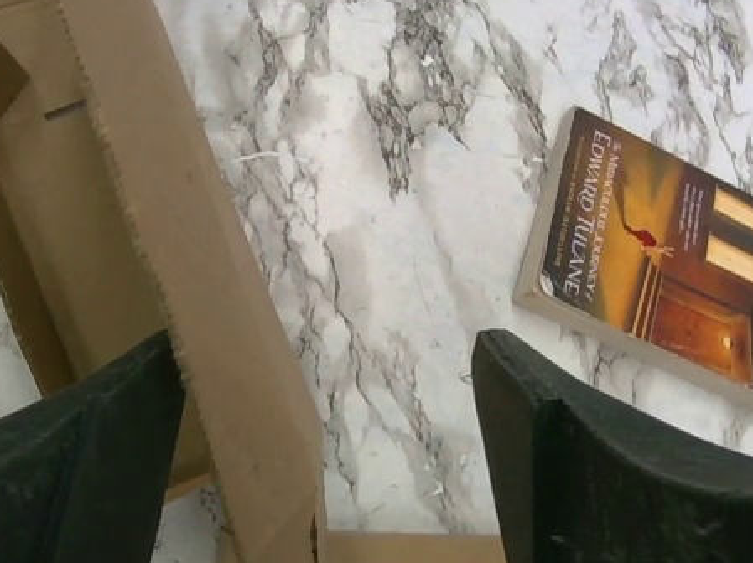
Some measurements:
What translation, in inches, carries the fingertip point onto the book? Express it along the camera axes: x forward, y left, z up.
=> (8.8, -6.8, 0.8)
